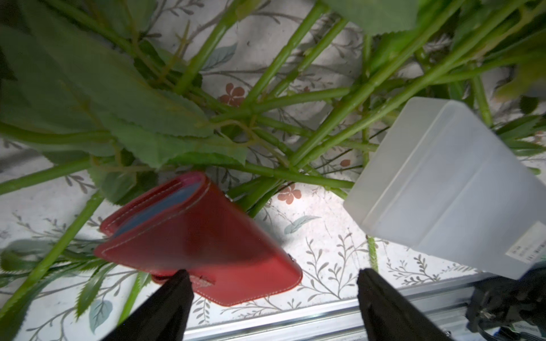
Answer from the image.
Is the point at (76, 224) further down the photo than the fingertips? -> No.
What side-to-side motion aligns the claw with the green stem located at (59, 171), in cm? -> Looks like 11.0 cm to the left.
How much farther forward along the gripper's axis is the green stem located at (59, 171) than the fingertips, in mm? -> 26 mm forward.
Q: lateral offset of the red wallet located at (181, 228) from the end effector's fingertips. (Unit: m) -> For the red wallet located at (181, 228): 0.043 m to the left.
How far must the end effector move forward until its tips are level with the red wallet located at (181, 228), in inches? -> About 0.3 in, forward only.
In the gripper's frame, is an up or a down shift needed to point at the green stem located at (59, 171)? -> In the end effector's frame, pointing straight at the green stem located at (59, 171) requires the gripper to move up.
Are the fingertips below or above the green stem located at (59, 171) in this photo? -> In the photo, the fingertips are below the green stem located at (59, 171).
